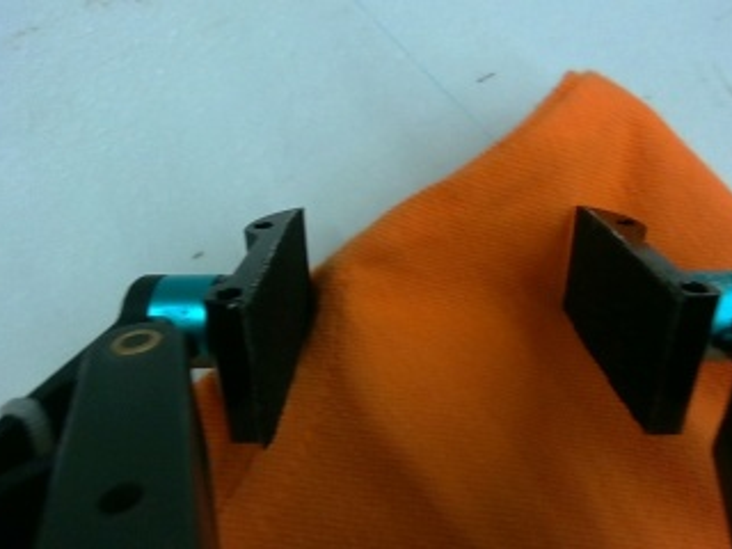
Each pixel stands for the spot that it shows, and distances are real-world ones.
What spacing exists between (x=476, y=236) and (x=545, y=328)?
2.2 centimetres

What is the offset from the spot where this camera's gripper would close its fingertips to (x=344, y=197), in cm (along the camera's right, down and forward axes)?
(-2.2, -2.5, 1.1)

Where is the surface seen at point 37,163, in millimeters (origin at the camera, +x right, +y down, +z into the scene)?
(-85, -29, 135)

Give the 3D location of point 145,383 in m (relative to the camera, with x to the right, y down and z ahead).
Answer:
(-0.026, 0.013, 0.061)

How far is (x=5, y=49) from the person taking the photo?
153 mm

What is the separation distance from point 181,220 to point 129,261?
0.050ft

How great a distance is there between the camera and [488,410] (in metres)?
0.089

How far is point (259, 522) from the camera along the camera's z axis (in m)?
0.086

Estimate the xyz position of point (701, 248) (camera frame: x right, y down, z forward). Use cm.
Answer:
(6.7, -0.5, 9.4)

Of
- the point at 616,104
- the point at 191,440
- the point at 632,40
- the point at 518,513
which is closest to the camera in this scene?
the point at 191,440

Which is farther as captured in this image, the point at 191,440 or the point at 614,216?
the point at 614,216

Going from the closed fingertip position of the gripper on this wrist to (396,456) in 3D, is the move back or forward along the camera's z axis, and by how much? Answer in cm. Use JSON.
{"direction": "back", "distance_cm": 2.5}

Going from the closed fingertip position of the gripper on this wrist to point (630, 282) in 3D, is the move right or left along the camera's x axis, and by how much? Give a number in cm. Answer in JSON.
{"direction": "right", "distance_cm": 2.5}

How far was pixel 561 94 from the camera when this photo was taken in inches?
4.17

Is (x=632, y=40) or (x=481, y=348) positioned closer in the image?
(x=481, y=348)

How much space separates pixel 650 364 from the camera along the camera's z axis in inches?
2.80

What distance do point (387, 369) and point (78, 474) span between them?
0.052 meters

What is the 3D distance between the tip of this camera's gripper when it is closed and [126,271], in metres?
0.073

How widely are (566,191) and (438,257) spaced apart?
2.9 cm

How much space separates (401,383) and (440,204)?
0.036m

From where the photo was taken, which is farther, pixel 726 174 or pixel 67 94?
pixel 67 94

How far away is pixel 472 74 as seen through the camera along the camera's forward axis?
0.135 meters

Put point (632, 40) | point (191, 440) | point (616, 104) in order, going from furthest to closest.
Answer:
point (632, 40)
point (616, 104)
point (191, 440)

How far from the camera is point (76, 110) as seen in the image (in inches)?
5.56

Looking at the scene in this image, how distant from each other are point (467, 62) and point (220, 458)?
0.116 m

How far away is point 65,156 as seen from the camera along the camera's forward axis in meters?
0.135

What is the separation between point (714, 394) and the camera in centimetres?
8.4
